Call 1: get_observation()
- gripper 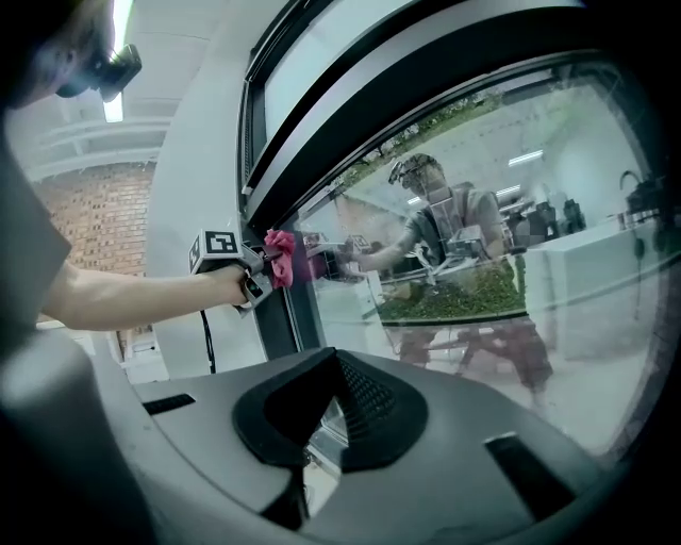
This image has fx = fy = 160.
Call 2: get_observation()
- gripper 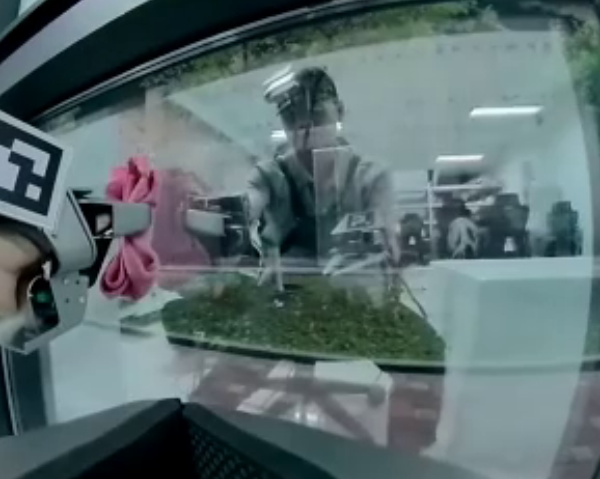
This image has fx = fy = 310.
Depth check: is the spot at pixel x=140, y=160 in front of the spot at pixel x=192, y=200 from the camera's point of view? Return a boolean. True
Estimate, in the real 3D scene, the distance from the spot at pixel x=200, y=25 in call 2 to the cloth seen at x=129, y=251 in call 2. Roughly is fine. I'd say 24 cm.
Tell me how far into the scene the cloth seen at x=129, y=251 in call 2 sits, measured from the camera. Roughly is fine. Somewhere near 24 cm.
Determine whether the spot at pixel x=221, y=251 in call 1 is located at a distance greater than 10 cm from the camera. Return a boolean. True
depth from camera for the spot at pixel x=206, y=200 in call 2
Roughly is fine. The spot at pixel x=206, y=200 in call 2 sits about 36 cm away.
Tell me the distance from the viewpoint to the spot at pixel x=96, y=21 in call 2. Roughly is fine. Its depth is about 24 cm.
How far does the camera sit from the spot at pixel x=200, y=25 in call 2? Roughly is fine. About 28 cm.
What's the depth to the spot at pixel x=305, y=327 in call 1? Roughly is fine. Looks like 50 cm.
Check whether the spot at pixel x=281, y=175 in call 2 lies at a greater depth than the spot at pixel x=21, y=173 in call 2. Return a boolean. True
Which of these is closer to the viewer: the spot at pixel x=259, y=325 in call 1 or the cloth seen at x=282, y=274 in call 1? The cloth seen at x=282, y=274 in call 1 is the nearer one.
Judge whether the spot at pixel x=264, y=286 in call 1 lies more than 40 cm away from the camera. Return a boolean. False
